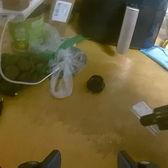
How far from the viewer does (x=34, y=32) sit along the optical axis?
430 millimetres

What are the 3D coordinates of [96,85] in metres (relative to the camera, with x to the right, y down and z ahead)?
(0.028, 0.003, 0.382)

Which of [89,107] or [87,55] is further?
[87,55]

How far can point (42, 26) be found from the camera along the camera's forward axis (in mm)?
441

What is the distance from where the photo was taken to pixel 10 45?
0.480 meters

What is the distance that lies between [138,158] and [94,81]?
0.184 meters

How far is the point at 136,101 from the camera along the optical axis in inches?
15.22

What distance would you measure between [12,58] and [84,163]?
0.852 ft

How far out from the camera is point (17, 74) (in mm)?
344

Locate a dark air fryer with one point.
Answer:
(126, 0)

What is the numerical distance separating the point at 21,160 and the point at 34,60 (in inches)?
8.55

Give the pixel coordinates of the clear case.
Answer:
[143, 110]

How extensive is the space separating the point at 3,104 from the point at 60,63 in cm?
15.8

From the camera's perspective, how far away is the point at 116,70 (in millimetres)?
455

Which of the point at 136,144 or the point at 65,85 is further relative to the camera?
the point at 65,85

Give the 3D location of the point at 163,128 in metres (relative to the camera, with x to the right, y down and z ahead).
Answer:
(0.103, 0.054, 0.206)

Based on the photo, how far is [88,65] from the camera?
0.454 meters

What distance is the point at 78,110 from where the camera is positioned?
346 millimetres

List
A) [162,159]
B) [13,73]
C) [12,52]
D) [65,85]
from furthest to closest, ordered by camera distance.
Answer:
[12,52]
[65,85]
[13,73]
[162,159]
